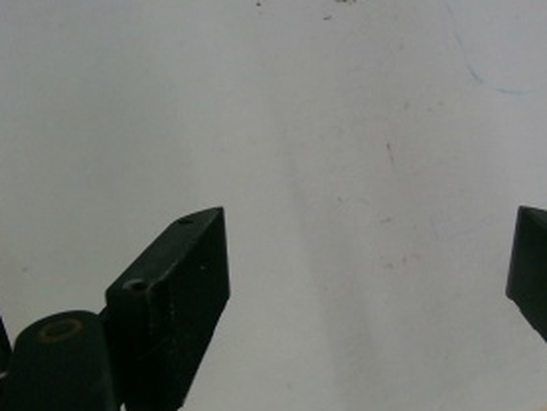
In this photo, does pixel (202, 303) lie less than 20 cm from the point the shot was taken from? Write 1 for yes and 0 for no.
1
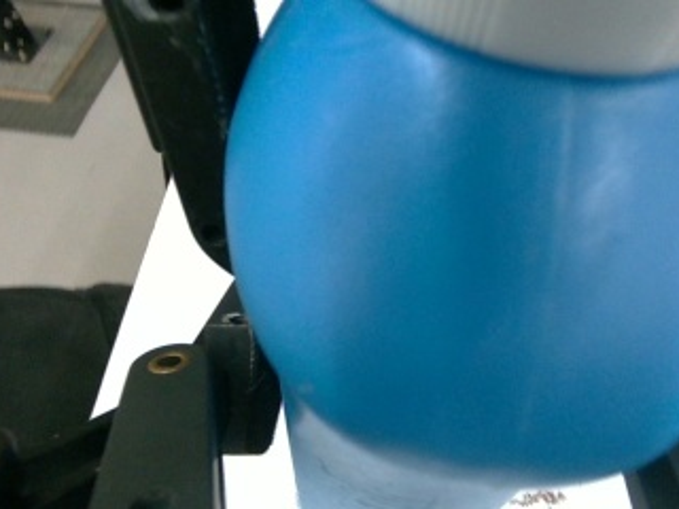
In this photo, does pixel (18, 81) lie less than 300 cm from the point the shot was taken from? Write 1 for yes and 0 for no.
1
